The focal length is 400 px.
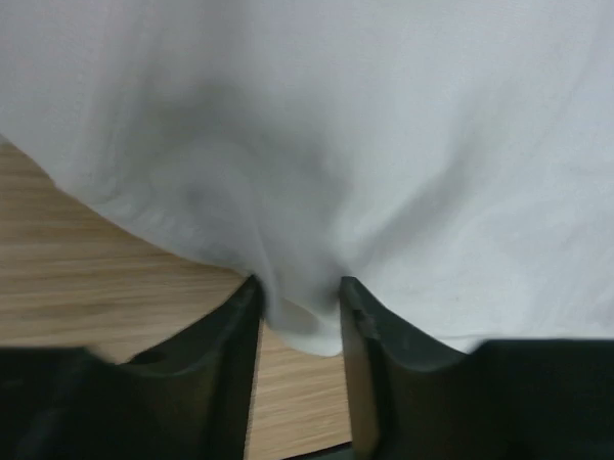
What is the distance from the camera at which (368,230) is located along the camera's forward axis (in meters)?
0.146

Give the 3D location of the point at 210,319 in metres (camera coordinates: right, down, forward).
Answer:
(-0.024, 0.022, 0.099)

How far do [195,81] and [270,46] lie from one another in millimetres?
22

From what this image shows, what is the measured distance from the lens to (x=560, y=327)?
20.8cm

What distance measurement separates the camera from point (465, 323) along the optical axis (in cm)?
18.4

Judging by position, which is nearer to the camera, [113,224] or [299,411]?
[113,224]

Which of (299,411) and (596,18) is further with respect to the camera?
(299,411)

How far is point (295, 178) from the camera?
0.426 ft

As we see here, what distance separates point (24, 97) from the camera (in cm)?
9.8

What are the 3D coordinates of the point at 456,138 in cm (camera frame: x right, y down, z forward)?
(5.3, -3.2, 14.1)

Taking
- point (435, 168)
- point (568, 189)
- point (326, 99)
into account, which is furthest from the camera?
point (568, 189)

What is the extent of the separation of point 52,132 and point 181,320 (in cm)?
7.6

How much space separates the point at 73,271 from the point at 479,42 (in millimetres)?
148

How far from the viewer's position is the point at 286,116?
120 mm

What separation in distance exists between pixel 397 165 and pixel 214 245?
0.221 feet

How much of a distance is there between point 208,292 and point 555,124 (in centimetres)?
14.7

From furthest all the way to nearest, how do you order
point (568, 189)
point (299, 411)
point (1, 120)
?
1. point (299, 411)
2. point (568, 189)
3. point (1, 120)

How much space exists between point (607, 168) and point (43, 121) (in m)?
0.207

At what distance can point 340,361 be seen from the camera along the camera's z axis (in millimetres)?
193

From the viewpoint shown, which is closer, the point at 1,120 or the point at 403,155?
the point at 1,120

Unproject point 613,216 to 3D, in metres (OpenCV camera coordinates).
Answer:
(0.142, -0.006, 0.182)

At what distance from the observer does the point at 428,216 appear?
15.1cm

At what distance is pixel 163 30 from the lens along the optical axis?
98 millimetres
